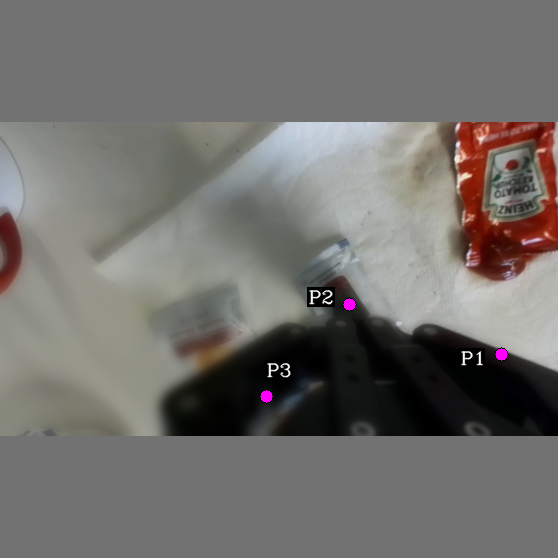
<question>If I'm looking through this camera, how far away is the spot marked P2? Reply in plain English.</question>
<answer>14.7 cm or so.</answer>
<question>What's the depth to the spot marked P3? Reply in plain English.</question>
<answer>11.0 cm from the camera.</answer>
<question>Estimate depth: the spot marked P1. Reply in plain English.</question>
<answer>Approximately 10.7 cm.</answer>
